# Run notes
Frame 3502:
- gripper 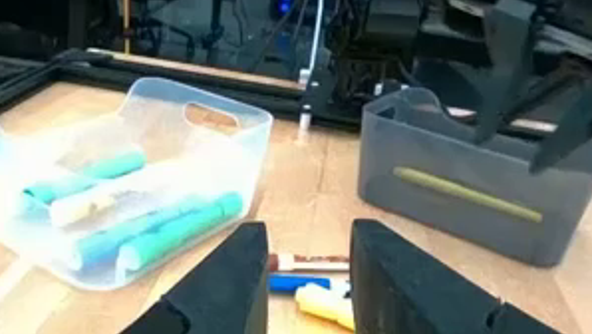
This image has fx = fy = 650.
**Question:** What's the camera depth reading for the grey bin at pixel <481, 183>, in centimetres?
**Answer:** 52.4 centimeters

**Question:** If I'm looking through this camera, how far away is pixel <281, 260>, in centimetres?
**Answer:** 45.8 centimeters

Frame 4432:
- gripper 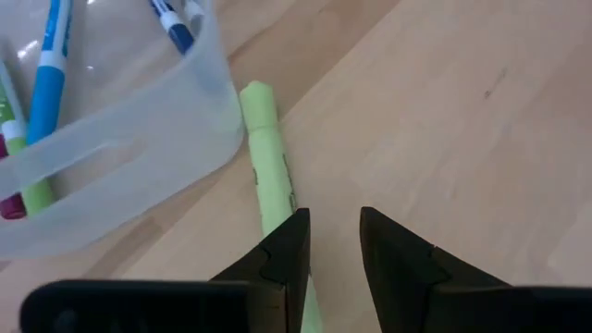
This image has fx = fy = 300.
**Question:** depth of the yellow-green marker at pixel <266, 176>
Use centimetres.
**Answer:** 14.9 centimeters

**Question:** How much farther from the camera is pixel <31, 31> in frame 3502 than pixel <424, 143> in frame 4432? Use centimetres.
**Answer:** 199.5 centimeters

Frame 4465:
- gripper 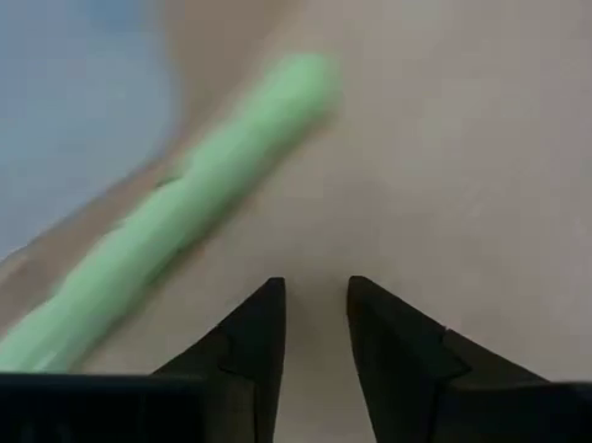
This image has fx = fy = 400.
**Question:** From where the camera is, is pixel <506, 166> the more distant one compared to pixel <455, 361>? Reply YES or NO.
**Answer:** YES

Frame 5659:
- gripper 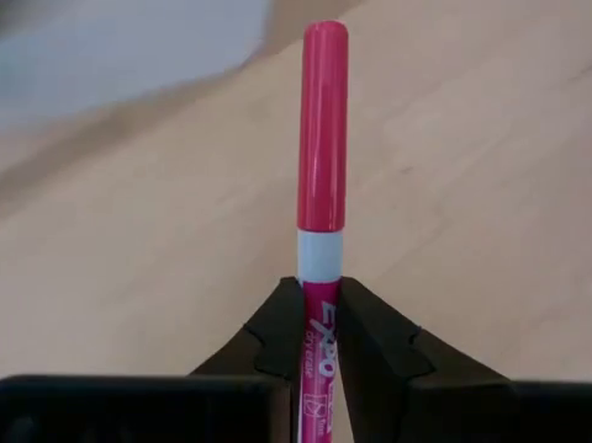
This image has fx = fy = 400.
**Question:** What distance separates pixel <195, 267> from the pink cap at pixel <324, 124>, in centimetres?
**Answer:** 7.7 centimeters

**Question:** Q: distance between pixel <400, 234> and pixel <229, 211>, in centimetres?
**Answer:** 6.3 centimeters

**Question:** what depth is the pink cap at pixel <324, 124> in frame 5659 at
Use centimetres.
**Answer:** 8.7 centimeters

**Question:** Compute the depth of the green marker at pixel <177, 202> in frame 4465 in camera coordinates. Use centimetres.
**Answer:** 11.5 centimeters

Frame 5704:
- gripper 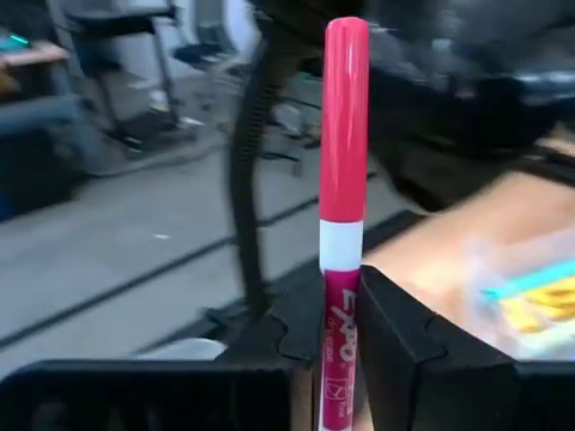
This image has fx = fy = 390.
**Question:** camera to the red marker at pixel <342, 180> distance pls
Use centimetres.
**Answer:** 9.1 centimeters

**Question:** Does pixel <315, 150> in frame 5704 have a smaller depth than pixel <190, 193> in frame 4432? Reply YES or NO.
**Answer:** NO

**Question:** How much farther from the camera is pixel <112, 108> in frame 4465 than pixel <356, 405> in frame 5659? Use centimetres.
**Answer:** 4.9 centimeters

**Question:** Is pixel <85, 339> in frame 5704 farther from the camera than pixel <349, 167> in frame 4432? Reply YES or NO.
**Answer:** YES

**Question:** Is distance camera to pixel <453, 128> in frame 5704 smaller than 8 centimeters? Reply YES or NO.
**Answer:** NO

